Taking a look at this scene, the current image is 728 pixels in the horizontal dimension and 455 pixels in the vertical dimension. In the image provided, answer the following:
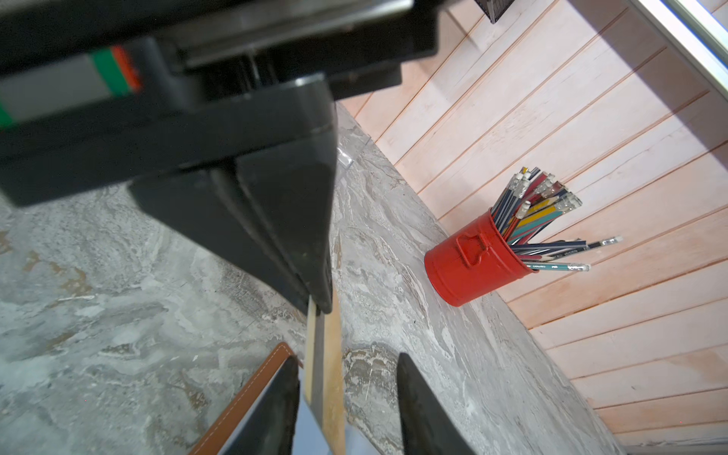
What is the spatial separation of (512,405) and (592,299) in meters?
0.273

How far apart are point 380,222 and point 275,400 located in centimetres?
32.9

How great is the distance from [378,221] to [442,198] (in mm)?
222

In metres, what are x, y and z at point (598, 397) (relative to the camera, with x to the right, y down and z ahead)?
(0.498, 0.320, 0.502)

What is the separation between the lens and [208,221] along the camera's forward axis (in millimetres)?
60

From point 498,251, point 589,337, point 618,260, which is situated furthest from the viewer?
point 589,337

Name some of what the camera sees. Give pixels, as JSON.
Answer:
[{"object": "gold-yellow credit card", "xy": [333, 378]}]

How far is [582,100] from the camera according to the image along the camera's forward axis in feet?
1.283

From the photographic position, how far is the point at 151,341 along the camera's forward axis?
163mm

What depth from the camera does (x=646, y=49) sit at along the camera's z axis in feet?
1.136

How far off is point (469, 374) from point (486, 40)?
19.10 inches

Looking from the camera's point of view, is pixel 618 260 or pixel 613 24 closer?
pixel 613 24

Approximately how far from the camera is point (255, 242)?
2.66 inches

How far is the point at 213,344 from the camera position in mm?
181

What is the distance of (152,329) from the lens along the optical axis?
0.547 ft

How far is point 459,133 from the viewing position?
19.14 inches

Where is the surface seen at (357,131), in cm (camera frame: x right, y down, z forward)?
(2.2, -17.3, 51.2)

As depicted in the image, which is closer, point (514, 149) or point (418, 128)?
point (514, 149)
